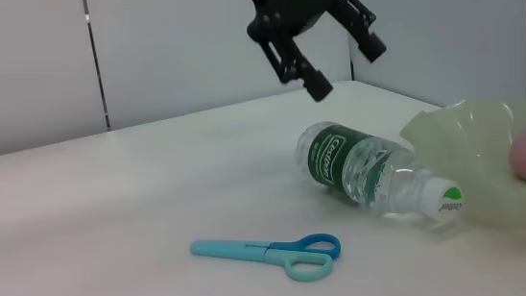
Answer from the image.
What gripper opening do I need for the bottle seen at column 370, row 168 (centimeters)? 5.9 centimeters
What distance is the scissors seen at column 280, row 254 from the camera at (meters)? 0.443 meters
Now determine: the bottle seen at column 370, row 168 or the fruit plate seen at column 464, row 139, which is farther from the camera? The fruit plate
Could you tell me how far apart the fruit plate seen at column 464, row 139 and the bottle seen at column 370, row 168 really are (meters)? 0.144 meters
